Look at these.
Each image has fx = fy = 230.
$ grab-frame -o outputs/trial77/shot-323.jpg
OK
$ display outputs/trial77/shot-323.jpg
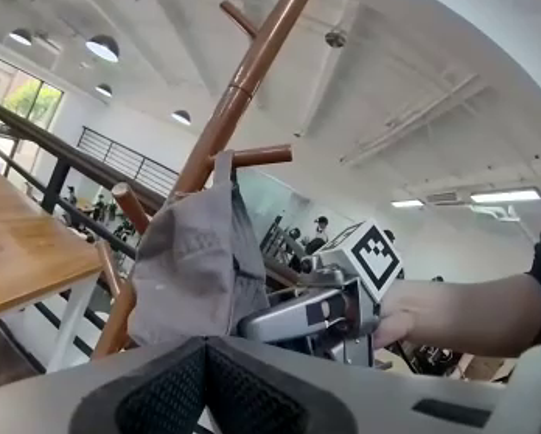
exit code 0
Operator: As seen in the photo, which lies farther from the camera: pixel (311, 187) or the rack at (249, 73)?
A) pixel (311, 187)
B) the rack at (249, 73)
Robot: A) pixel (311, 187)
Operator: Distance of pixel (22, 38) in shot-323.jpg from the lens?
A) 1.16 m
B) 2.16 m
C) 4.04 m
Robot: B) 2.16 m
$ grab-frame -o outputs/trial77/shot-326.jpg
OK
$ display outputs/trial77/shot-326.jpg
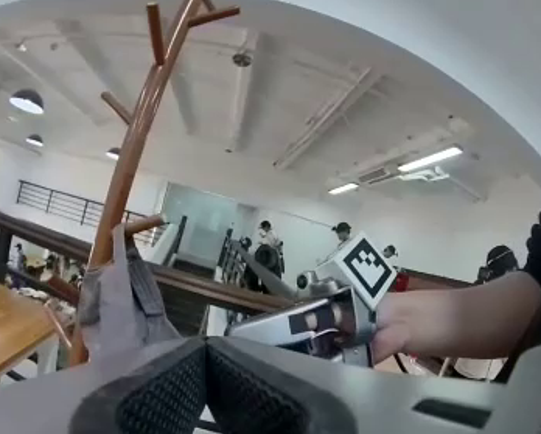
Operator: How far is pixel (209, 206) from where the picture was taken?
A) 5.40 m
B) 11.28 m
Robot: A) 5.40 m
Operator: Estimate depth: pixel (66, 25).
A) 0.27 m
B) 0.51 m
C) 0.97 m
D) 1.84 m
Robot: D) 1.84 m
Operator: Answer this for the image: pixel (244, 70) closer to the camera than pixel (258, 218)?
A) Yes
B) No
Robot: A) Yes
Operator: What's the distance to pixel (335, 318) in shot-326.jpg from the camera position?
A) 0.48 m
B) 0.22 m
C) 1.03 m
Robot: B) 0.22 m
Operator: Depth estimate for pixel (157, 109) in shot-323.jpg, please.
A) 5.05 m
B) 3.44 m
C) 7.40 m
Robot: A) 5.05 m
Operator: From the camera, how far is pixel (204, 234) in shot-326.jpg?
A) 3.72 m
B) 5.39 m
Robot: B) 5.39 m
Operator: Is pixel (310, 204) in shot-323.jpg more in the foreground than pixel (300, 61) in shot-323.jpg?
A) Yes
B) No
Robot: B) No
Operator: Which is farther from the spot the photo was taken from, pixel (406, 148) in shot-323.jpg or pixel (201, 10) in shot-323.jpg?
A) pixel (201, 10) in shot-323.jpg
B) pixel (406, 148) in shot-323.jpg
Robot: B) pixel (406, 148) in shot-323.jpg
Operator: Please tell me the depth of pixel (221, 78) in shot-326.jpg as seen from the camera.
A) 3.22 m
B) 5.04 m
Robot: A) 3.22 m
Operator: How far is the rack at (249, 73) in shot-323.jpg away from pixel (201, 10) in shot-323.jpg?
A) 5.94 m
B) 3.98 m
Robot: B) 3.98 m
